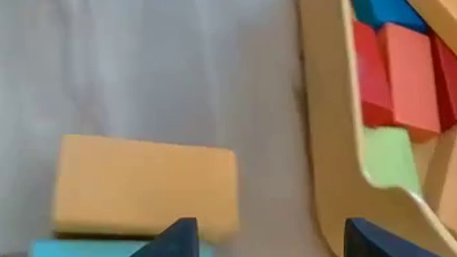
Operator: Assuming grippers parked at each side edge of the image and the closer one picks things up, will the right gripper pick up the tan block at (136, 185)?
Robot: No
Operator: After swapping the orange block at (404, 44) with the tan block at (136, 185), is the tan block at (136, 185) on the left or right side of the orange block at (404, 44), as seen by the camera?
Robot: Right
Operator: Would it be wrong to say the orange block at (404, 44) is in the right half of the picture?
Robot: No
